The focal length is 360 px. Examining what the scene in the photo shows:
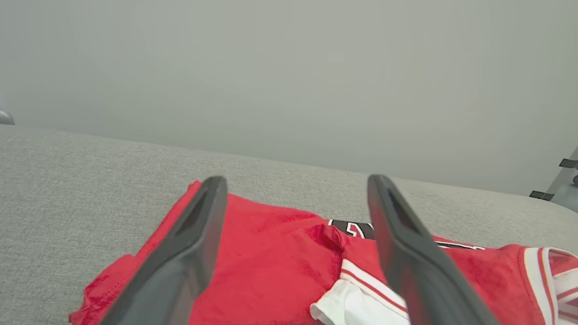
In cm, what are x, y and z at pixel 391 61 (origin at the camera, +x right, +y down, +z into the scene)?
(18.5, -18.4, 64.8)

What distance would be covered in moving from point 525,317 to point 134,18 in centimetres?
64.5

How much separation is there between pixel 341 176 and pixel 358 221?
0.119 m

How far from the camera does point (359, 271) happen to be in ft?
0.951

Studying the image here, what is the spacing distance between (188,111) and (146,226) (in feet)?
1.318

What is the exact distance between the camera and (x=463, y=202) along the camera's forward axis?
527 mm

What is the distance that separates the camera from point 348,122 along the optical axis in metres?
0.705

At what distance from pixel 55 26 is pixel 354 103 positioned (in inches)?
21.24

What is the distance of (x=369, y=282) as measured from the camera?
28.3 centimetres

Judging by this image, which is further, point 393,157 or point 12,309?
point 393,157

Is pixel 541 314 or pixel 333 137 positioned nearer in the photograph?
pixel 541 314

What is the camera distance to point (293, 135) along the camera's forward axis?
0.712 m

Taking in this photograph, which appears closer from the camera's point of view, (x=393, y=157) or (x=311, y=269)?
(x=311, y=269)

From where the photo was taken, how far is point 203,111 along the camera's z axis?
674 mm

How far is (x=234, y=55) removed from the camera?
2.046 ft

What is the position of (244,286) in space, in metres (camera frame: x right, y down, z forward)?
(-0.033, 0.091, 0.260)

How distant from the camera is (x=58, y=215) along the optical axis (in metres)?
0.292

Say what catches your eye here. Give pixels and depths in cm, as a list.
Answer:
- garment [277,270]: 28.2 cm
